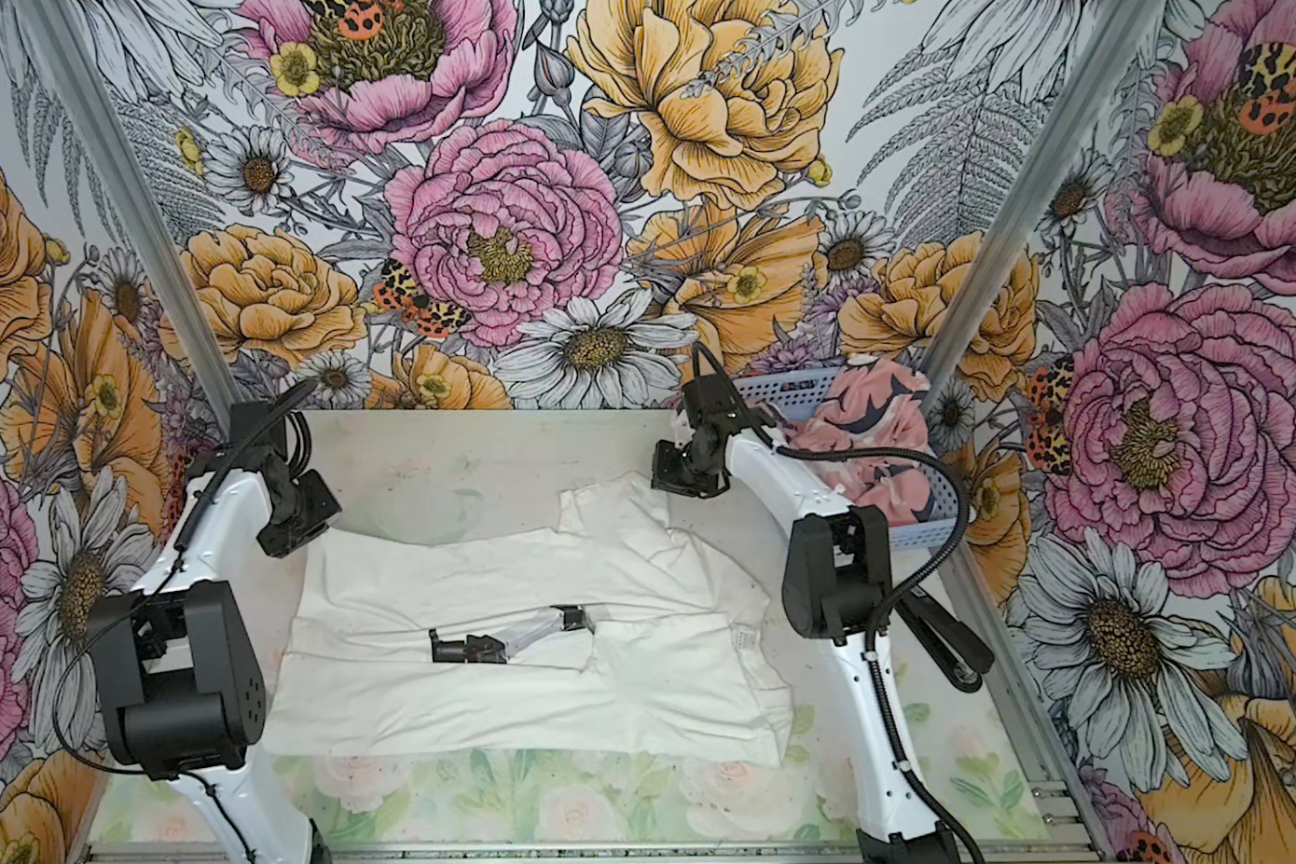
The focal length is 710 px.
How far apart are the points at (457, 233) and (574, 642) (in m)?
0.602
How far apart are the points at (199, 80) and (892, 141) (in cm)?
87.4
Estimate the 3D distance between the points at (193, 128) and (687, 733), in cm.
98.0
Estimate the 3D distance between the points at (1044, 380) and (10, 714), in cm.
130.8
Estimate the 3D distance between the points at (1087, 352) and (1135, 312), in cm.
7.5
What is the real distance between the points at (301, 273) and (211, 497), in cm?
56.0
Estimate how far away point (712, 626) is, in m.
0.970
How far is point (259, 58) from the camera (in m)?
0.837
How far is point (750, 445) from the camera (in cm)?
82.7
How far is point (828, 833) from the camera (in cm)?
81.5
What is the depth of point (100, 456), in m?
0.901
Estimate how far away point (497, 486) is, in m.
1.142
